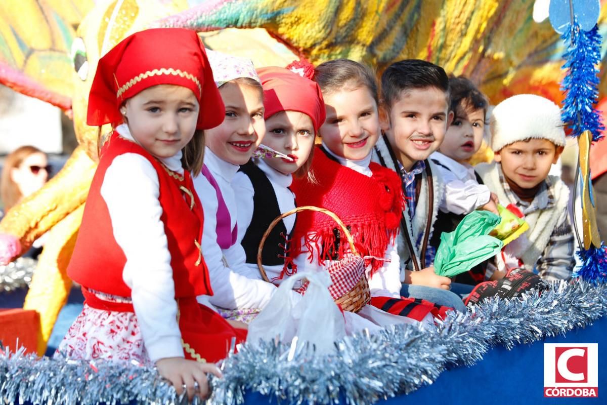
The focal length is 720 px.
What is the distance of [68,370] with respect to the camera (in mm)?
1335

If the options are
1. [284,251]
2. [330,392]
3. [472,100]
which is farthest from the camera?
[472,100]

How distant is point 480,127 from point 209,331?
6.04ft

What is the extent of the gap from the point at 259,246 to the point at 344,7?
1358 millimetres

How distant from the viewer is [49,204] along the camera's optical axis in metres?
3.21

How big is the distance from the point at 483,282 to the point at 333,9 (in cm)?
122

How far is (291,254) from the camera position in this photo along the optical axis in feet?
6.82

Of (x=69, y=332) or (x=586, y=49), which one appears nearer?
(x=69, y=332)

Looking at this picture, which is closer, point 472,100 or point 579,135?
point 579,135

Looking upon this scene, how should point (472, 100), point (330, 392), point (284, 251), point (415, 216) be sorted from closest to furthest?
point (330, 392)
point (284, 251)
point (415, 216)
point (472, 100)

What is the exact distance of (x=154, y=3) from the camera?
9.31 feet

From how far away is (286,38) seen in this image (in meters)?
2.82

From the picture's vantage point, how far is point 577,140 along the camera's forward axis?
7.93 feet

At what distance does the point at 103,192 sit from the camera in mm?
1385

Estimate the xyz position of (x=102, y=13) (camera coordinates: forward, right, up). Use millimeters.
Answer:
(2834, -792, 744)

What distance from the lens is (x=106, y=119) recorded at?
151 cm

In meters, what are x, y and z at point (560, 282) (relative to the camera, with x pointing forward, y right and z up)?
(2.25, 0.81, -0.25)

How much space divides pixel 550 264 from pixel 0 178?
3.17 metres

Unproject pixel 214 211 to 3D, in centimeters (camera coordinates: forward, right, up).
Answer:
(167, -21, -2)

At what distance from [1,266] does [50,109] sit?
5.60ft

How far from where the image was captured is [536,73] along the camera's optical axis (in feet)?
13.2

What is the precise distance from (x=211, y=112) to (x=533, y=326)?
1027 mm

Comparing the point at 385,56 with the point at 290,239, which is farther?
the point at 385,56
